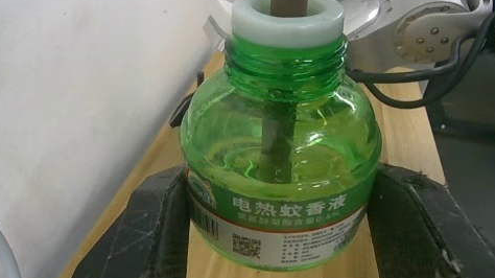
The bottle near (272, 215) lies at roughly 0.078 meters from the camera.
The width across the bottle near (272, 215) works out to 0.041 meters.
